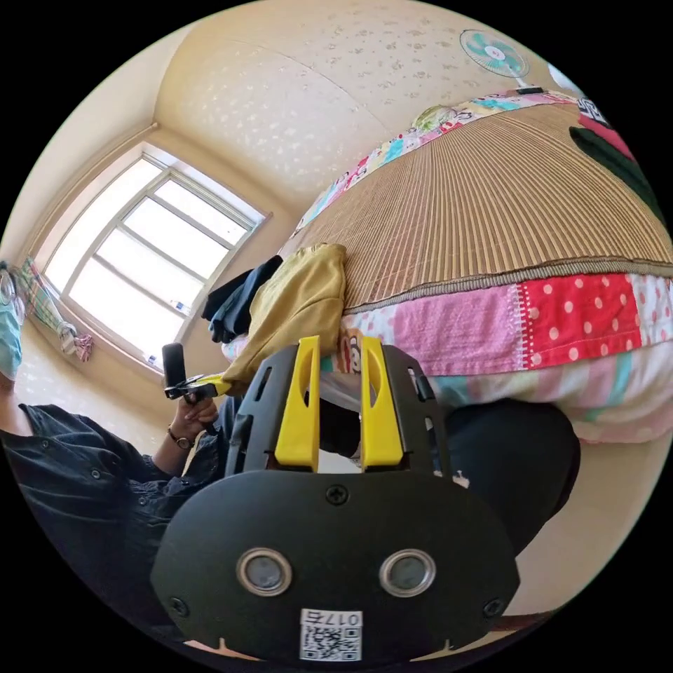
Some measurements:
depth of the point at (208,366): 160 centimetres
camera depth of the point at (308,214): 147 centimetres
the point at (451,233) depth: 21 centimetres
the point at (451,233) / the point at (308,214) distance: 164 centimetres
estimated depth of the point at (416,289): 21 centimetres
